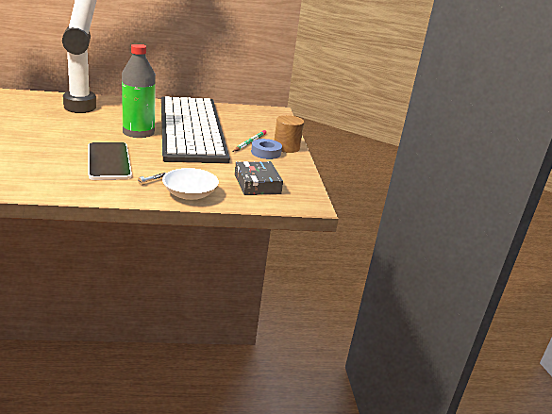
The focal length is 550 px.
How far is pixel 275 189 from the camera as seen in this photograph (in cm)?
97.8

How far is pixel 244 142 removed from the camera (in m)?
1.16

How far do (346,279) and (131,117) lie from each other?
4.868ft

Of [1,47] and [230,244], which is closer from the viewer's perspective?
[1,47]

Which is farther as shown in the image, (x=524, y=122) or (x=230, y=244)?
(x=230, y=244)

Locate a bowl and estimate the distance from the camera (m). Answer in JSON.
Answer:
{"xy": [190, 183], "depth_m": 0.971}

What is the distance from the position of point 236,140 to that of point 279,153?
0.11 m

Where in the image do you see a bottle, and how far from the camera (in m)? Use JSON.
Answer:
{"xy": [138, 94], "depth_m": 1.092}

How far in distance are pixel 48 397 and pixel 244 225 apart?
1103 millimetres

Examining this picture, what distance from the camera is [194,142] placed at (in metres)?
1.11

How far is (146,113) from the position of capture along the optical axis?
1119 millimetres

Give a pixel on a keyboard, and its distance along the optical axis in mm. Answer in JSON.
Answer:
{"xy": [192, 131], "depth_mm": 1158}

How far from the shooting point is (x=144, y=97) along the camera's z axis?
110.0 centimetres

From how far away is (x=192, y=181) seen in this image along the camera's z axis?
0.97m

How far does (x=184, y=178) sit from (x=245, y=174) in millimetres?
109

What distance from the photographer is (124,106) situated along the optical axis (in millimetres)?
1114

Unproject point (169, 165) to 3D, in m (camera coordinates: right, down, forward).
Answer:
(-0.203, -0.079, 1.038)

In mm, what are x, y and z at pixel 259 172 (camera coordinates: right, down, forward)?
(-31, -63, 993)

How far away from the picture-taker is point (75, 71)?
3.890 ft

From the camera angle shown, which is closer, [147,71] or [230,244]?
[147,71]

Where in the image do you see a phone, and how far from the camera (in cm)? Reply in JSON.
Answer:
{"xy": [108, 161], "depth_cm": 100.3}
